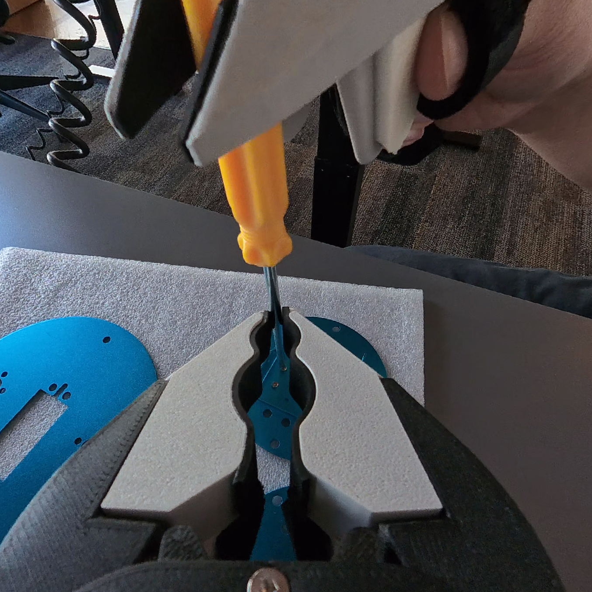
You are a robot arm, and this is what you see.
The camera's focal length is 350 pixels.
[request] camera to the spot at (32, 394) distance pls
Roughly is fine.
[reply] Around 17 cm
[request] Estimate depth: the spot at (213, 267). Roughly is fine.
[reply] Around 23 cm
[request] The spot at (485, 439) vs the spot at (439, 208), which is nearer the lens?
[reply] The spot at (485, 439)
